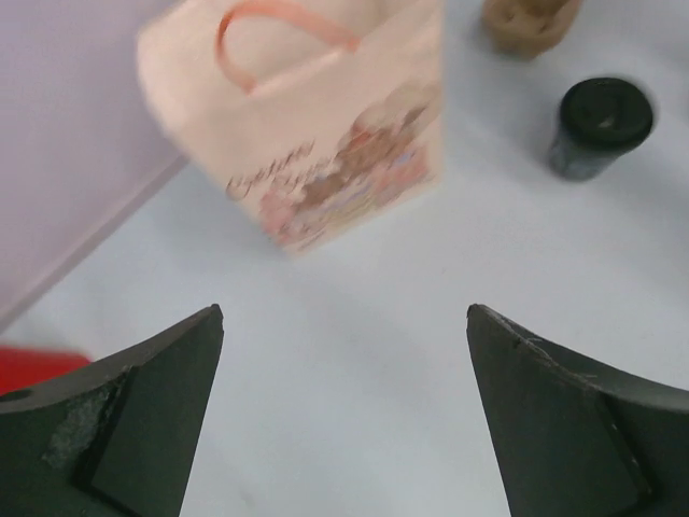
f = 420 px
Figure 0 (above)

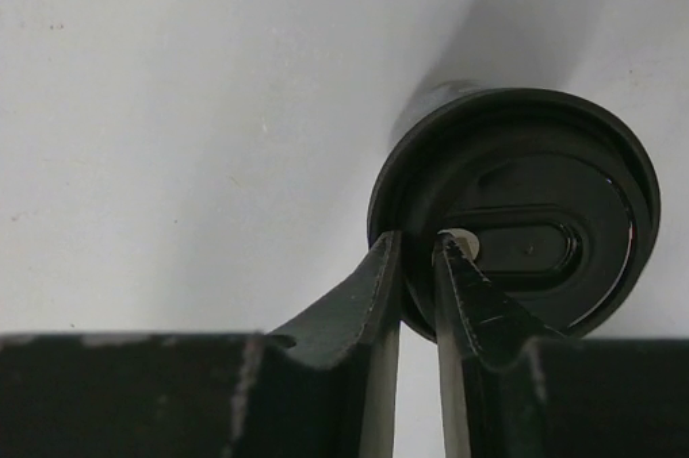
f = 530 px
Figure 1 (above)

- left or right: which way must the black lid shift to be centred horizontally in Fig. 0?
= left
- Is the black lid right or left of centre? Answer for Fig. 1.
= right
